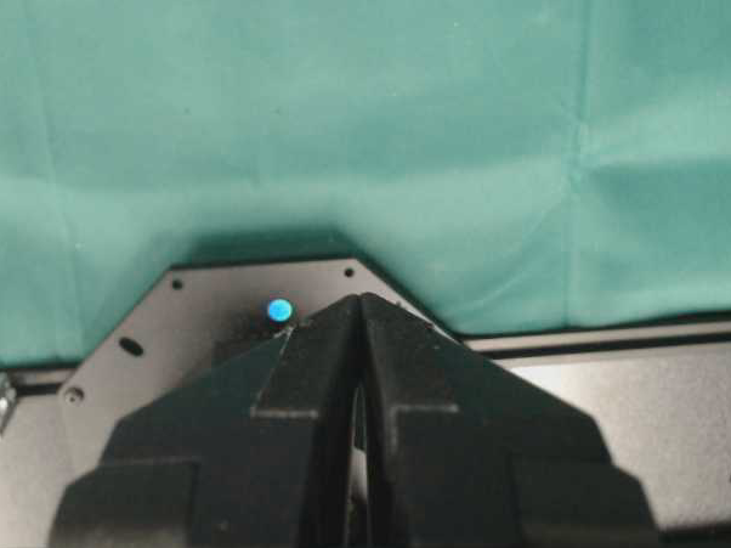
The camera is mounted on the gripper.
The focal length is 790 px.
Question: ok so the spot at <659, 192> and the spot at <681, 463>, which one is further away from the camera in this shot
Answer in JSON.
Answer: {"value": "spot at <681, 463>"}

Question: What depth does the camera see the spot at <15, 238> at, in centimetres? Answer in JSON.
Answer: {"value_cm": 34.0}

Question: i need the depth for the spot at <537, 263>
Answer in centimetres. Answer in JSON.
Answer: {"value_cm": 37.4}

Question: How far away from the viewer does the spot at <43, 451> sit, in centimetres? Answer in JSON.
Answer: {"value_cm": 39.0}

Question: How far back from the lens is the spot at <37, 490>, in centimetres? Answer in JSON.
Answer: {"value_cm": 40.0}

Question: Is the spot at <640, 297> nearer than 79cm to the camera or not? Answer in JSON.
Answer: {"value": true}

